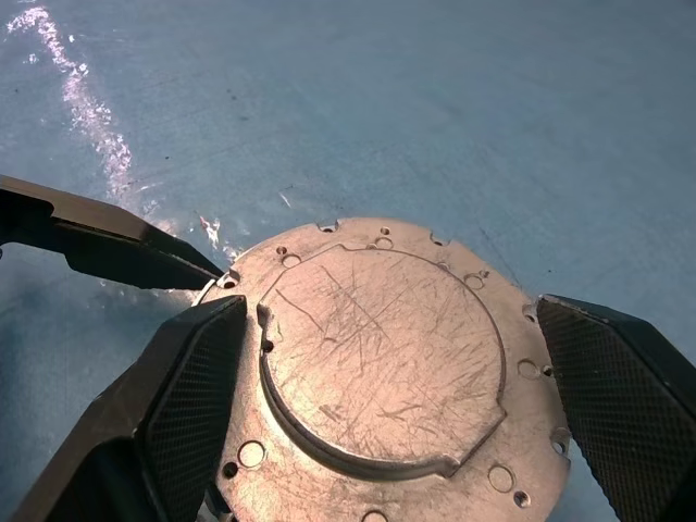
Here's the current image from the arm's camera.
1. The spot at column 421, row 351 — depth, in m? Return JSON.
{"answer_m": 0.093}
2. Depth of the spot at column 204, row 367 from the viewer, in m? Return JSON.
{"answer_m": 0.077}
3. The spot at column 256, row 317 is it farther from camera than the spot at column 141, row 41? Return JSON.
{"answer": false}
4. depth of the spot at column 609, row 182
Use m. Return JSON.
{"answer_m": 0.215}
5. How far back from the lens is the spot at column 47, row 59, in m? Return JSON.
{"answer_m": 0.233}
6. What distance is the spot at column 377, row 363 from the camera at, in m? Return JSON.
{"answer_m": 0.090}
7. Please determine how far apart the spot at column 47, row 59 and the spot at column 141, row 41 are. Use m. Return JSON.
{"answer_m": 0.051}
